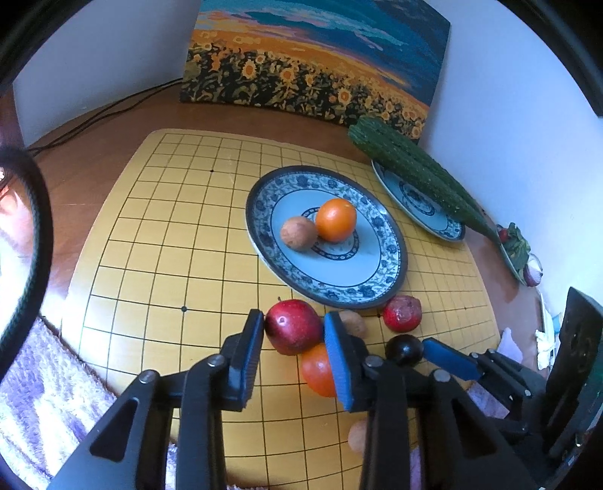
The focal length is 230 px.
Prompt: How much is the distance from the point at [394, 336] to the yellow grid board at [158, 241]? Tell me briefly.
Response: Around 19.3 cm, point to point.

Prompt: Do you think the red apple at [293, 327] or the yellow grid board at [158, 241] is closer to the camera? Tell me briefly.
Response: It's the red apple.

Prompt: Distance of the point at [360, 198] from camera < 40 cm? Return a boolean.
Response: True

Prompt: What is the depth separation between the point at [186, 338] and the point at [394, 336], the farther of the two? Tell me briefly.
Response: About 4.3 cm further away.

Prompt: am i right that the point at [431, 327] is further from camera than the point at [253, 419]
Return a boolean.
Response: True

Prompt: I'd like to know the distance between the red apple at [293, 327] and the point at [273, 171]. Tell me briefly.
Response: Looks like 14.4 cm.

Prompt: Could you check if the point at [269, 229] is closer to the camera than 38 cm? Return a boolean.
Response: True

